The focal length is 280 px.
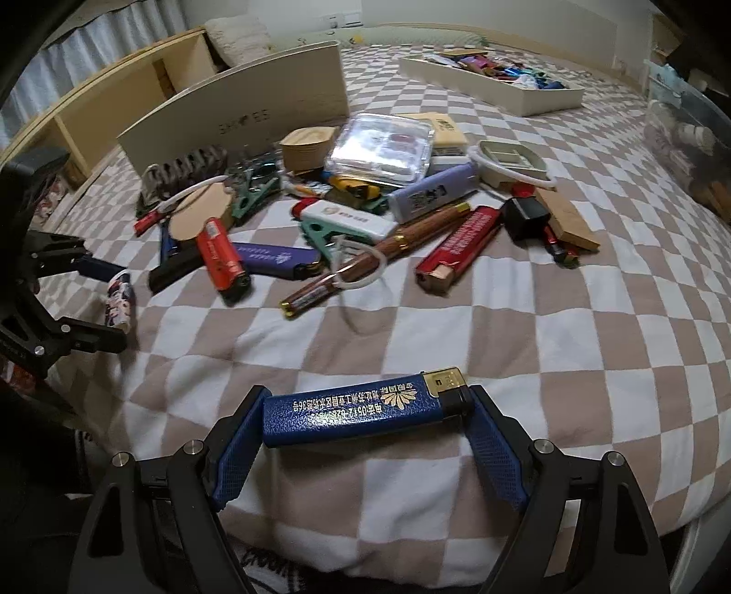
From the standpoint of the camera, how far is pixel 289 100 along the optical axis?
236 millimetres

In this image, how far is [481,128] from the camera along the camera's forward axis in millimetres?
259

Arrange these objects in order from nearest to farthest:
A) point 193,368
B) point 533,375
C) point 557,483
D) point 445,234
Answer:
1. point 557,483
2. point 533,375
3. point 193,368
4. point 445,234

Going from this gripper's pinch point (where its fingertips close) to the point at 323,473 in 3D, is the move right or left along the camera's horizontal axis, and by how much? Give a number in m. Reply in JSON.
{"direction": "left", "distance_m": 0.020}

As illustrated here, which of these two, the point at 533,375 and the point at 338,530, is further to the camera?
the point at 533,375

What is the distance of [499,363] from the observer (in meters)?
0.119

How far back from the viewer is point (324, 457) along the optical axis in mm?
107

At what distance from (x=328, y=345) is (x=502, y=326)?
0.087 metres

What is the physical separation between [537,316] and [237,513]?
178 millimetres

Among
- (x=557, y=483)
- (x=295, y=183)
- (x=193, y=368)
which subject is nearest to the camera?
(x=557, y=483)

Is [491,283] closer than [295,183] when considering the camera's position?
Yes

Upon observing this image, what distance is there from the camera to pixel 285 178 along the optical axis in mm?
221

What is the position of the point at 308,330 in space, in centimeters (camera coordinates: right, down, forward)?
(-3.0, 0.8, 14.2)

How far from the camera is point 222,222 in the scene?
0.649ft

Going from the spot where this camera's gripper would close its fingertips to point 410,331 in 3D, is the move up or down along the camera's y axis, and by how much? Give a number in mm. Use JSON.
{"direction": "up", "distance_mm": 28}

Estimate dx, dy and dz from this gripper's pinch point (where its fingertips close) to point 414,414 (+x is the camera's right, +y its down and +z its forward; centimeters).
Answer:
(1.6, -0.1, -3.3)

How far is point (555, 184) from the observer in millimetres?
173

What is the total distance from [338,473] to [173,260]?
198mm

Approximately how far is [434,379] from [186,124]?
0.367 metres

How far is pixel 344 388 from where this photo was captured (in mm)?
104

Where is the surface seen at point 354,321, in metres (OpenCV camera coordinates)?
(-0.007, 0.004, 0.142)

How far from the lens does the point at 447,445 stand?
102 millimetres

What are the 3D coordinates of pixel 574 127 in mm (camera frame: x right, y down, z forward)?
(322, -292, 275)

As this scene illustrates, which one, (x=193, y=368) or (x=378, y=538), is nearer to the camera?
(x=378, y=538)

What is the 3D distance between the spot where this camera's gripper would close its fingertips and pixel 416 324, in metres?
0.040

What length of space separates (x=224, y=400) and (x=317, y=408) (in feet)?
0.201

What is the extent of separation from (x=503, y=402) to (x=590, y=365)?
55 mm
